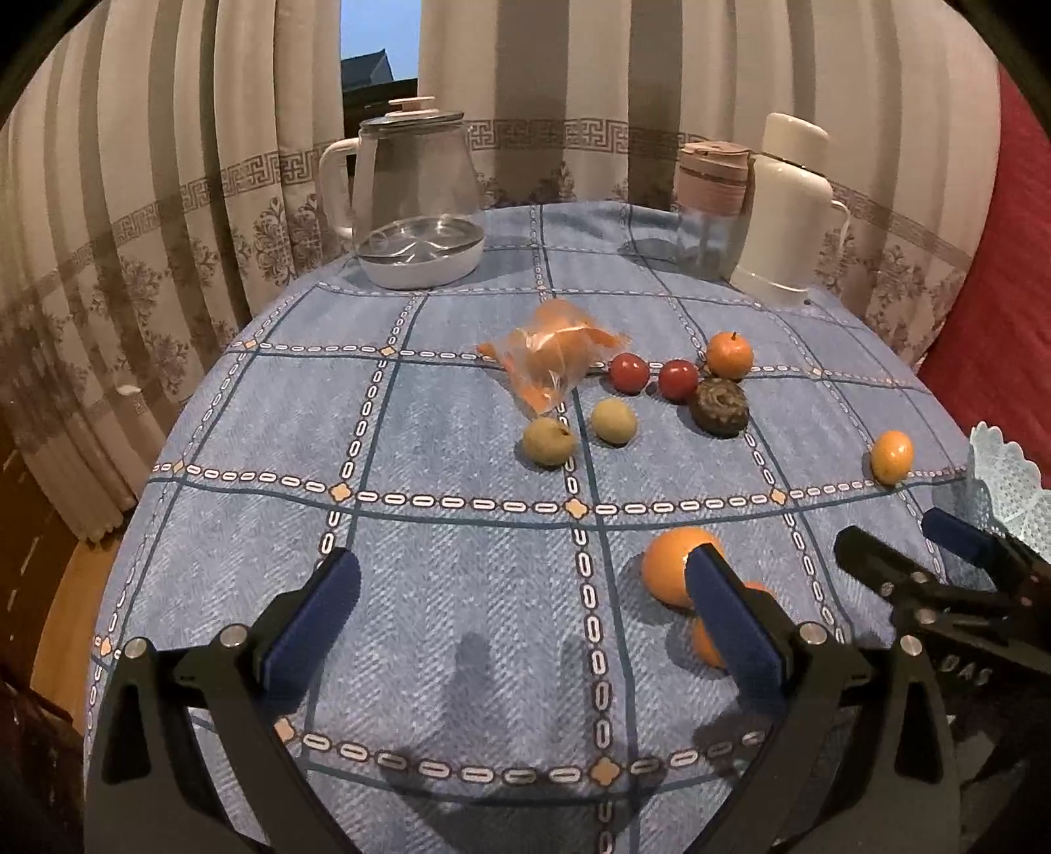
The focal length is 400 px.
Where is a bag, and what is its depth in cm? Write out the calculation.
Position in the image: (552, 359)
Edge pixels: (509, 382), (596, 321)
Size in the image = √((596 - 509)² + (382 - 321)²) = 106 px
Real size ≈ 7.2 cm
Depth = focal length × real size / size in the image = 400 × 7.2 / 106 = 27.2 cm
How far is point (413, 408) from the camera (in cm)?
25.6
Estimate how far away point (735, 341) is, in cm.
28.0
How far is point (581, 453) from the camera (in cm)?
23.7
